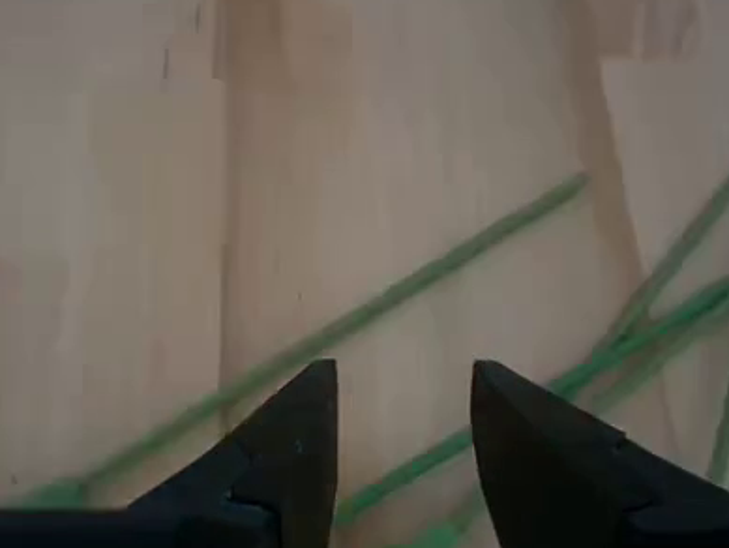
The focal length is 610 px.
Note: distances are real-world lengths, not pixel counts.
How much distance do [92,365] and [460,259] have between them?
0.387ft

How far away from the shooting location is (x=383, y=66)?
22.2cm

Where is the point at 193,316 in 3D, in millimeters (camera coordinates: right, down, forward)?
(-52, 13, 185)

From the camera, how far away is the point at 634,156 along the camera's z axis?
22.0 centimetres

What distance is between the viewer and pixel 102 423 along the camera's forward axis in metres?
0.17

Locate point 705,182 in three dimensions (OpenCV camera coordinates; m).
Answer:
(0.123, -0.033, 0.220)

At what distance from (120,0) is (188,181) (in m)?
0.08

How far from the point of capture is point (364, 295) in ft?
0.63

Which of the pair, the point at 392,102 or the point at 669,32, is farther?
the point at 669,32

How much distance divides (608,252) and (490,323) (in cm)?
5.0

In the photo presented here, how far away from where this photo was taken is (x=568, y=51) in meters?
0.23

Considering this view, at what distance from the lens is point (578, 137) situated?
221 millimetres

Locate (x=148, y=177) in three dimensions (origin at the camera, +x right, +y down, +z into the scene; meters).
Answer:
(-0.071, -0.032, 0.198)

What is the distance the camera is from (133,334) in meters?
0.18

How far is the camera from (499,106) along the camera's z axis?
221mm

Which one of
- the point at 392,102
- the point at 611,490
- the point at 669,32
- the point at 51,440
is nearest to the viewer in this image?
the point at 611,490

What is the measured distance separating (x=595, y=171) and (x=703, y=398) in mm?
84

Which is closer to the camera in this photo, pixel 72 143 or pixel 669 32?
pixel 72 143

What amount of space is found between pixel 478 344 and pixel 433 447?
35mm

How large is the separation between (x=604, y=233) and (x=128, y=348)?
159 mm

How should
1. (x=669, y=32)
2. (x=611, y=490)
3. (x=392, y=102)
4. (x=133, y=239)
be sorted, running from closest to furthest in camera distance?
1. (x=611, y=490)
2. (x=133, y=239)
3. (x=392, y=102)
4. (x=669, y=32)

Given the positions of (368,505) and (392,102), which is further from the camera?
(392,102)

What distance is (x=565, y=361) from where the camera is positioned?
0.631 feet
